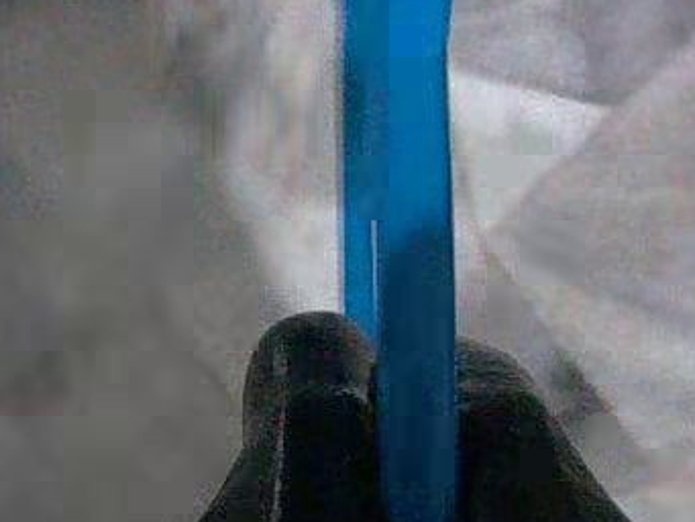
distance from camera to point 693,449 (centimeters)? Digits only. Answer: 66.7
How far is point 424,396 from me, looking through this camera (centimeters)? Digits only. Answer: 6.7
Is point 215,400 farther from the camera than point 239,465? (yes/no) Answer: Yes.
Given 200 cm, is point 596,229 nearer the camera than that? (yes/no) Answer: Yes.
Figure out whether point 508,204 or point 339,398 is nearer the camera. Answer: point 339,398
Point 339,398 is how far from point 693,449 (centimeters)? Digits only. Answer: 67.3
